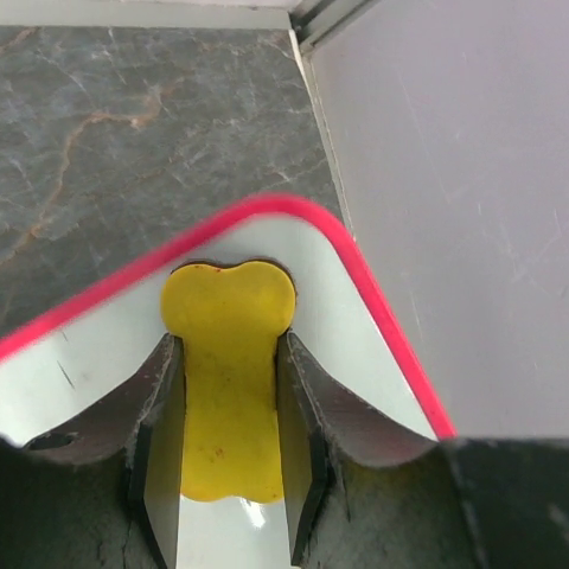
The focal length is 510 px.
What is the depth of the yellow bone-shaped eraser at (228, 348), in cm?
14.3
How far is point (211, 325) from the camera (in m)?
0.138
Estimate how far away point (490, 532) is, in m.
0.032
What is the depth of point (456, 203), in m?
0.379
